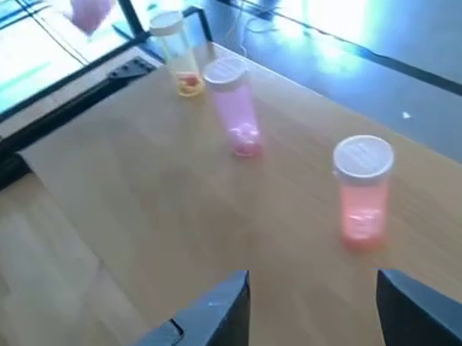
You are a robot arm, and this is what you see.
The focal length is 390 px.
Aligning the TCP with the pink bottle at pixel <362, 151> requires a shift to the right.
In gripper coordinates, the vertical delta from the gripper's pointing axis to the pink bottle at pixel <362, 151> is 2.1 cm up.
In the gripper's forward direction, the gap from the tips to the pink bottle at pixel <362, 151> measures 8.0 cm.
